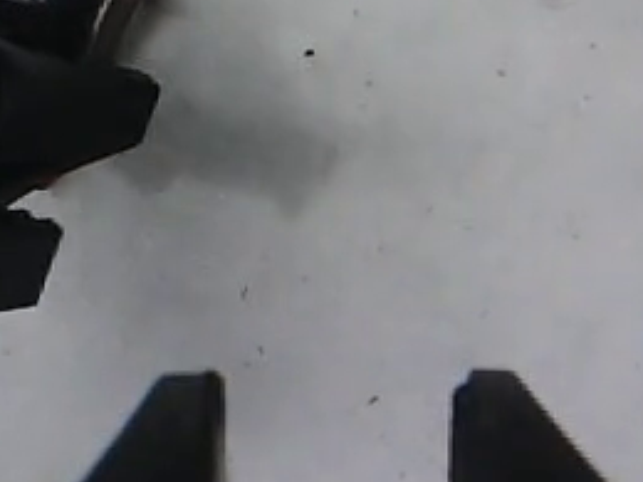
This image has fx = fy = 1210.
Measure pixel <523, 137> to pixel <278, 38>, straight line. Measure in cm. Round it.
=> 8 centimeters.
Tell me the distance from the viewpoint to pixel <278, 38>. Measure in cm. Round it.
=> 34 centimeters.
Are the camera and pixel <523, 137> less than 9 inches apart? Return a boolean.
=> False
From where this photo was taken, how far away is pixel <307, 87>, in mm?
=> 332 millimeters.
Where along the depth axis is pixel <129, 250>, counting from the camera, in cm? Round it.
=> 35 centimeters.
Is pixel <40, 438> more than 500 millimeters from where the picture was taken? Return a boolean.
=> False
